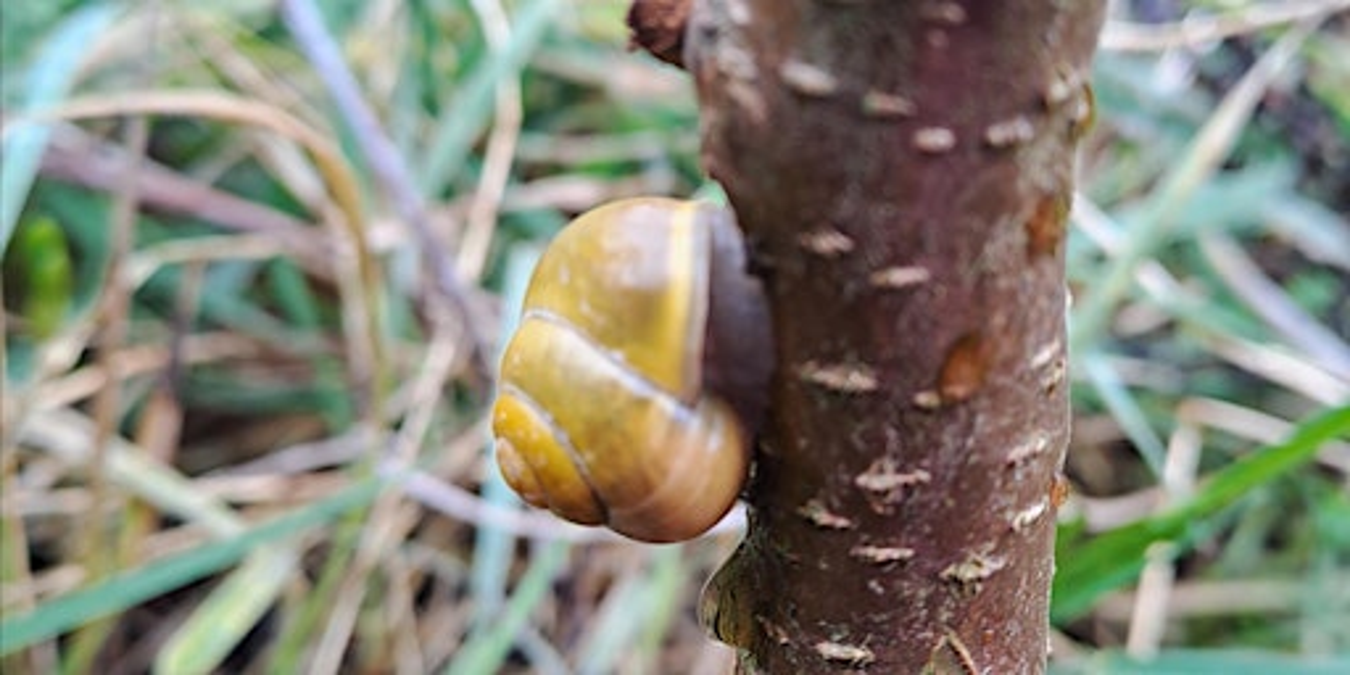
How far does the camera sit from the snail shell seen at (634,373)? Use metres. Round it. approx. 0.13 m
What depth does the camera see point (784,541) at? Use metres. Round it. approx. 0.13 m
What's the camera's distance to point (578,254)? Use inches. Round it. approx. 5 in
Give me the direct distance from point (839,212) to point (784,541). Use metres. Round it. approx. 0.02 m
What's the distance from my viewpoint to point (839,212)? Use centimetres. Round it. approx. 12 cm
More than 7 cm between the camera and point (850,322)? yes
